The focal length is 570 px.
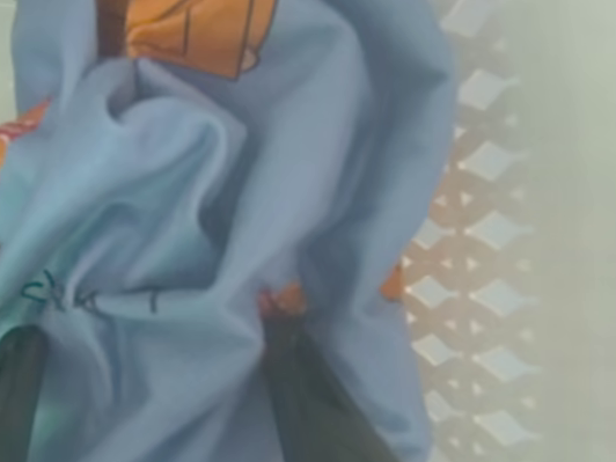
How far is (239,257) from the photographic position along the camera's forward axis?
8.7 cm

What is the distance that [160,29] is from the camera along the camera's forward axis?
0.094 meters

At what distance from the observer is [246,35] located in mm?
96

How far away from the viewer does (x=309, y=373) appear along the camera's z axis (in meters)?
0.091

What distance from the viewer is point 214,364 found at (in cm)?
8.9

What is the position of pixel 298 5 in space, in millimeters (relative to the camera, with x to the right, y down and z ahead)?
(-2, -36, 95)

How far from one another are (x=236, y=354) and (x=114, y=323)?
0.79 inches

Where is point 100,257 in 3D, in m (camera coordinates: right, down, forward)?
(-0.032, 0.004, 0.085)

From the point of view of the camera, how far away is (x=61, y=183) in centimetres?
8.1

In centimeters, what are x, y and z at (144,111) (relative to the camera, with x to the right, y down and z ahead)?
(-2.4, -1.8, 8.3)

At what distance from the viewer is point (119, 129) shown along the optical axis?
0.265ft

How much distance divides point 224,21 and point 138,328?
52 millimetres

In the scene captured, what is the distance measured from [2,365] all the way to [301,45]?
0.231 ft

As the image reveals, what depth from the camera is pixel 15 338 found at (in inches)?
3.34

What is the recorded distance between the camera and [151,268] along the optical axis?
0.085 m
